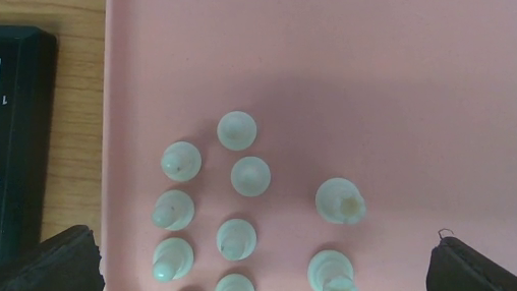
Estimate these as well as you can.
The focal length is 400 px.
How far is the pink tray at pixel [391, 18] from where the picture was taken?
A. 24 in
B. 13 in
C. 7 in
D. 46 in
C

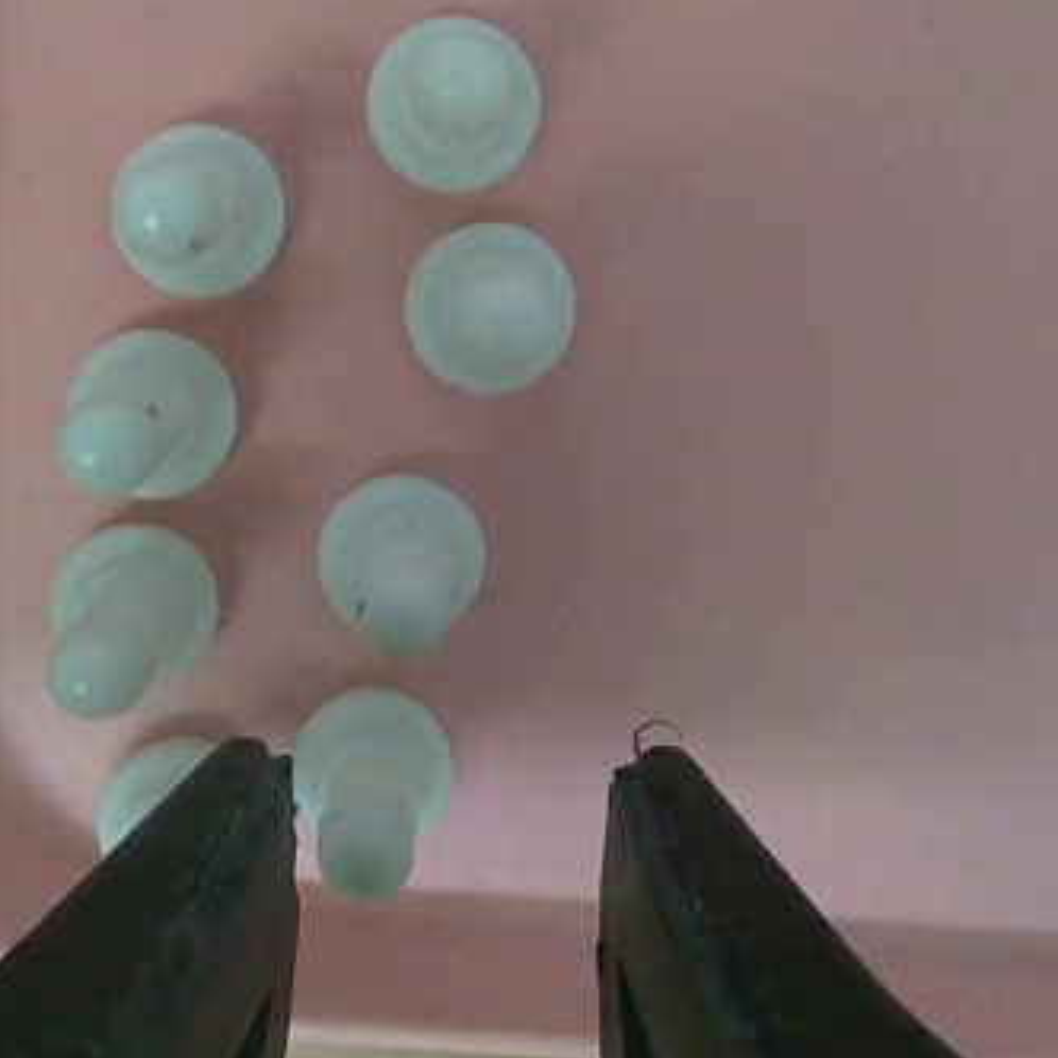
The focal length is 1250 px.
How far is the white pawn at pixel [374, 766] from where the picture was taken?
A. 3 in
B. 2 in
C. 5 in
C

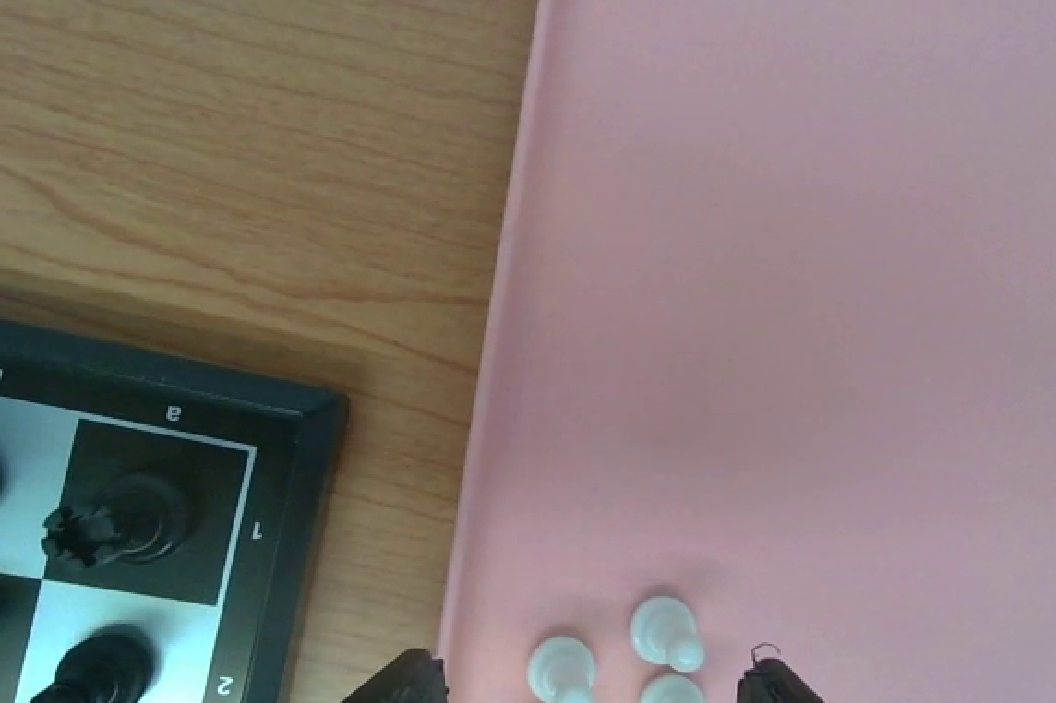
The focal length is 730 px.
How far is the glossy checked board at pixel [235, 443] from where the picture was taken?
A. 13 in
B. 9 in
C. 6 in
C

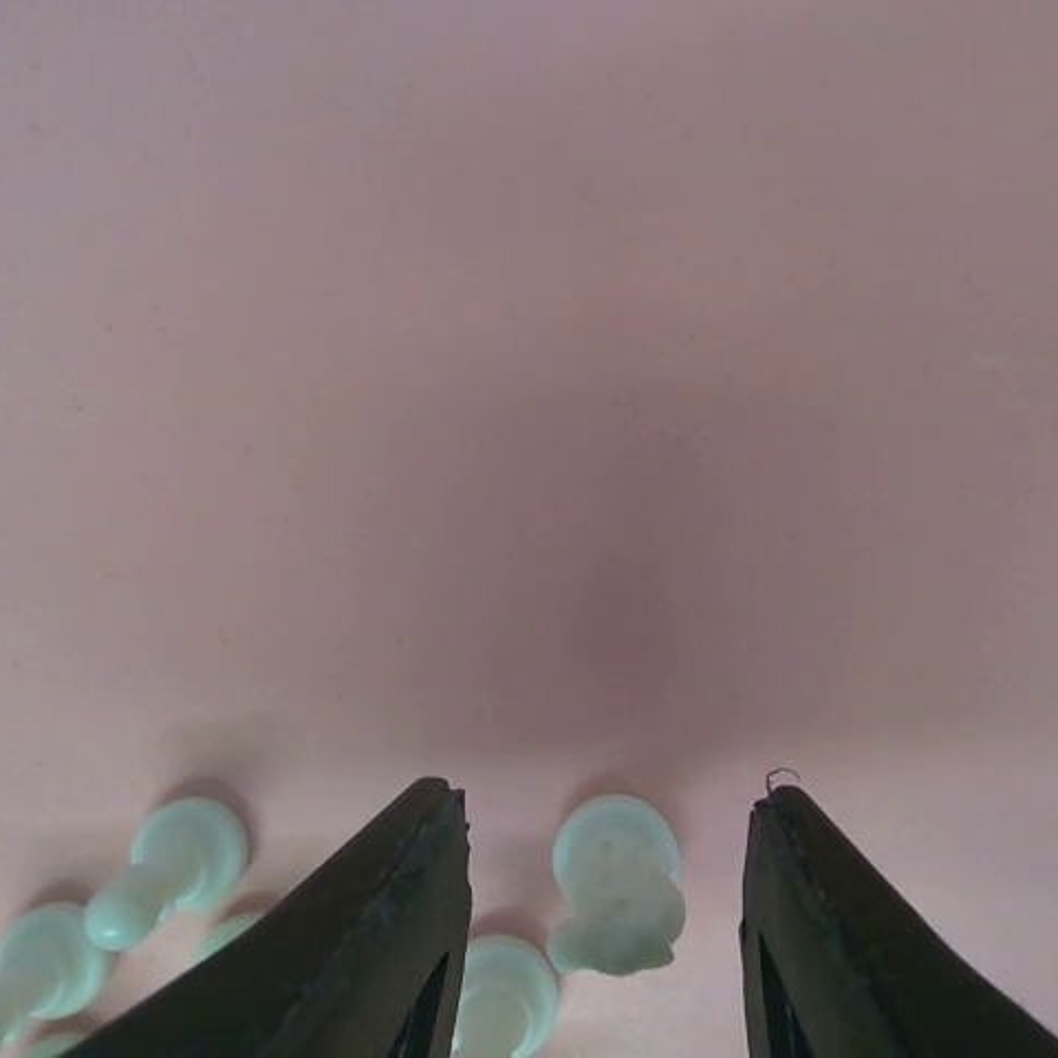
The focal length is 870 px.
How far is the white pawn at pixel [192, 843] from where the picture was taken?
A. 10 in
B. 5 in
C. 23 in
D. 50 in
B

